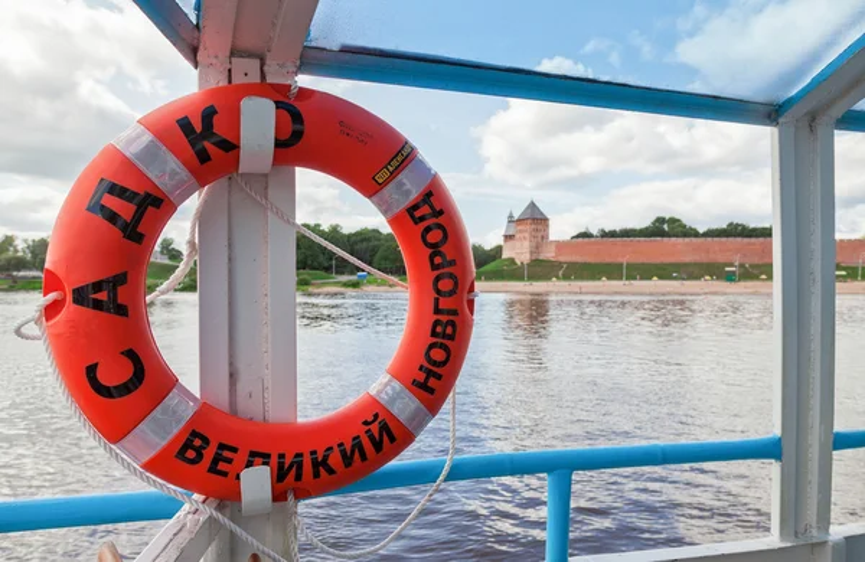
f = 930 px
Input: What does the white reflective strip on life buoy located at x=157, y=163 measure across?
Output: 0.05 m
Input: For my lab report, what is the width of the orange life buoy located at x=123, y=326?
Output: 0.71 m
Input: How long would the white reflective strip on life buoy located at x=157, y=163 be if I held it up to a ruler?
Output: 0.15 m
